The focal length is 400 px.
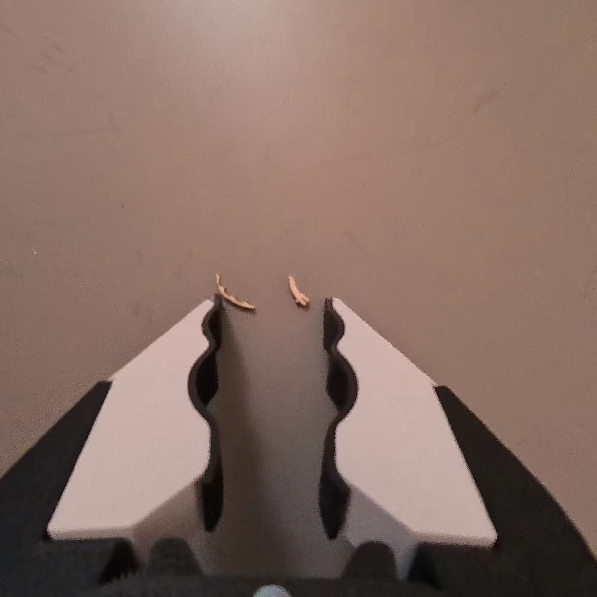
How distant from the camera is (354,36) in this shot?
160mm

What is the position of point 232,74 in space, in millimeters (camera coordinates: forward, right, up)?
(159, -26, 84)

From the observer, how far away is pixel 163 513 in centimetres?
6.1

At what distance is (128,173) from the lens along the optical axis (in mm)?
158

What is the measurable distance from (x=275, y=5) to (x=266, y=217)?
78 mm

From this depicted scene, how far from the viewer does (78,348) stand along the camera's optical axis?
15.6 centimetres

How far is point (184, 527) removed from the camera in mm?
65

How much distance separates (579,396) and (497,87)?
122mm

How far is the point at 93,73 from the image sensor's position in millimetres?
158

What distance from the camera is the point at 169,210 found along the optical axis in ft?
0.519

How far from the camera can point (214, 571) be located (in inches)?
6.11

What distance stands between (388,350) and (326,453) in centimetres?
3.8

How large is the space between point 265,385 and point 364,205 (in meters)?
0.080

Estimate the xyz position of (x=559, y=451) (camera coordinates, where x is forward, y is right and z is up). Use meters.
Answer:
(0.158, 0.102, -0.061)

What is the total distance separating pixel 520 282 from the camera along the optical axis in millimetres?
160

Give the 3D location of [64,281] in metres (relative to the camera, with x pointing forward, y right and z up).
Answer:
(0.157, -0.095, 0.006)
